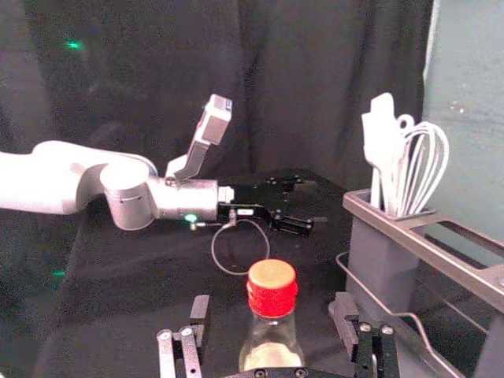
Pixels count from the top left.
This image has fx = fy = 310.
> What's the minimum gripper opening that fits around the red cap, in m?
0.030
